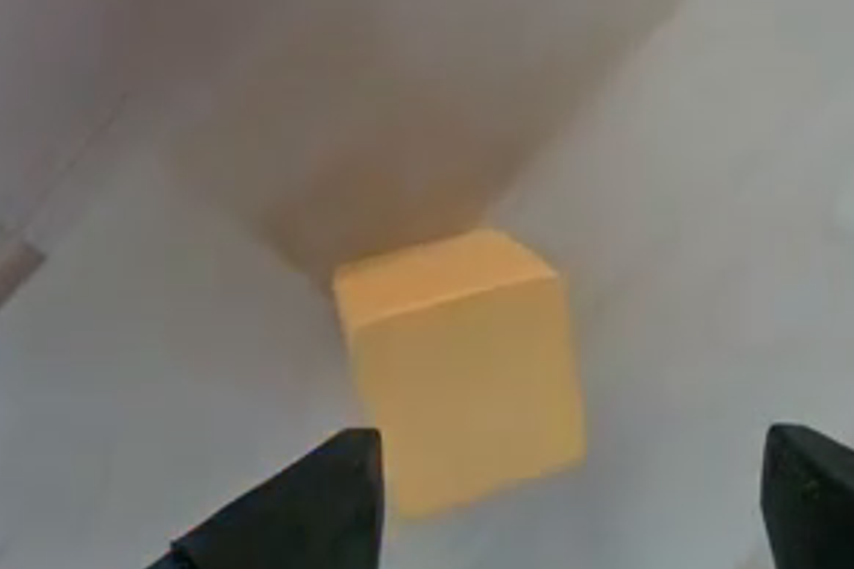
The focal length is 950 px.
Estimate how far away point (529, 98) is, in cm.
14.9
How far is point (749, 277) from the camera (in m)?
0.17
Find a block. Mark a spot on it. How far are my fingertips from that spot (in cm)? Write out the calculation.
Where the fingertips would meet: at (588, 477), depth ≈ 11.0 cm
Block: at (450, 306), depth ≈ 12.1 cm
Forward = object depth − fingertip depth = 12.1 − 11.0 = 1.1 cm
Right of the fingertips ≈ -1.6 cm
Down from the fingertips ≈ -2.0 cm
Straight-line distance = √(forward² + right² + down²) = √(1.1² + (-1.6)² + (-2.0)²) = 2.8 cm
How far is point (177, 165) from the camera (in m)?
0.14
